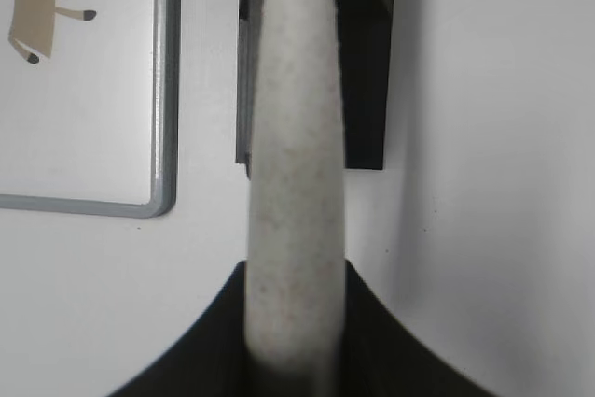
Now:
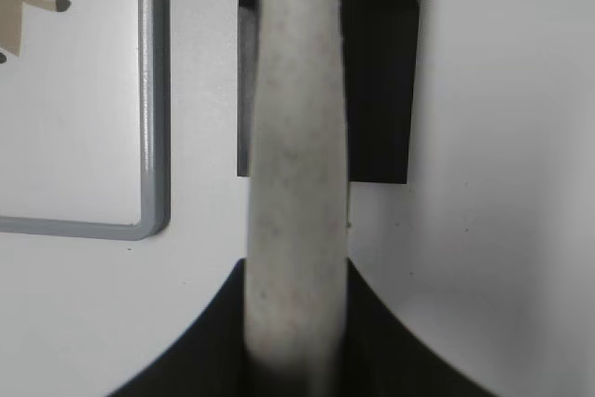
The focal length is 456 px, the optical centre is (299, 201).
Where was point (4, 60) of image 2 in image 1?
[37, 60]
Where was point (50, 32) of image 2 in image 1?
[78, 37]
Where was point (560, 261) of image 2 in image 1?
[517, 238]
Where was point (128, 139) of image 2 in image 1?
[141, 130]
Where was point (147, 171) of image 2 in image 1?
[157, 157]
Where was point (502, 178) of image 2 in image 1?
[464, 165]
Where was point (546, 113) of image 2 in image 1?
[500, 109]
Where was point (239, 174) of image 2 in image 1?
[237, 161]
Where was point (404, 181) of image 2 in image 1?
[380, 168]
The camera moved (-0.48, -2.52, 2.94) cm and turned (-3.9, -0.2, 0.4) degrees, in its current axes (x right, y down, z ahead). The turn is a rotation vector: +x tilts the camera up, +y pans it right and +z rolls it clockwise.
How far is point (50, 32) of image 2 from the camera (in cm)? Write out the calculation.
Same point in image 1: (78, 37)
Lens distortion: small
Without the rotation = (78, 37) rotated by (3.9, 0.2, -0.4) degrees = (73, 3)
Shift in y = 3 - 32 = -29 px
Pixels from centre = 3 - 201 = -198 px
Depth = (focal length × move down - pixels from centre × move ahead) / shift = (456 × (-2.52) - (-198) × 2.94) / (-29) = (-1149.12 - (-582.12)) / (-29) = -567 / (-29) = 19.6 cm
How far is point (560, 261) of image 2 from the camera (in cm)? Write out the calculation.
Same point in image 1: (517, 238)
Lens distortion: small
Without the rotation = (517, 238) rotated by (3.9, 0.2, -0.4) degrees = (518, 205)
Shift in y = 205 - 261 = -56 px
Pixels from centre = 205 - 201 = 4 px
Depth = (focal length × move down - pixels from centre × move ahead) / shift = (456 × (-2.52) - 4 × 2.94) / (-56) = (-1149.12 - 11.76) / (-56) = -1160.88 / (-56) = 20.7 cm
